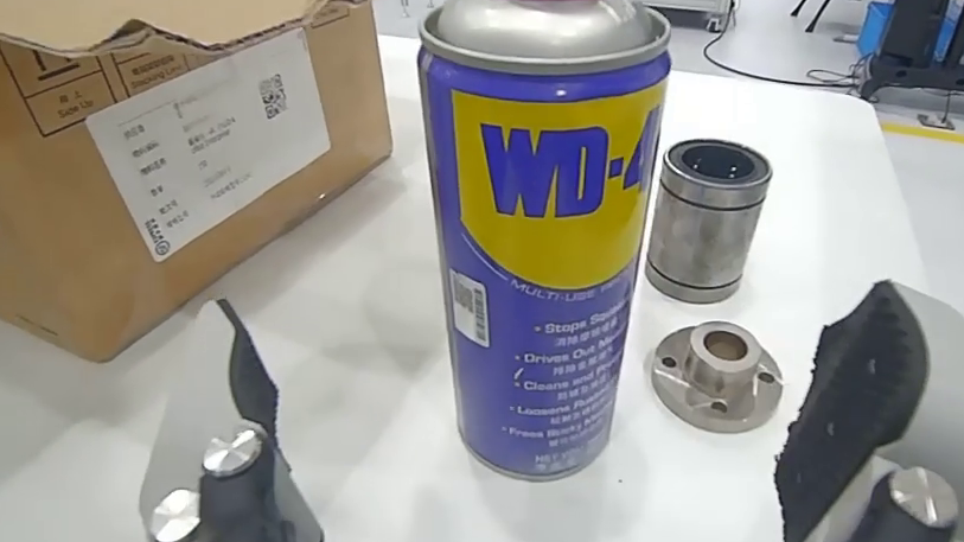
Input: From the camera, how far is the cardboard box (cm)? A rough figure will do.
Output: approximately 21 cm
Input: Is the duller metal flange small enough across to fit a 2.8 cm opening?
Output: no
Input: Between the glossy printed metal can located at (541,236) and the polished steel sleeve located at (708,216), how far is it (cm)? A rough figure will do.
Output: approximately 14 cm
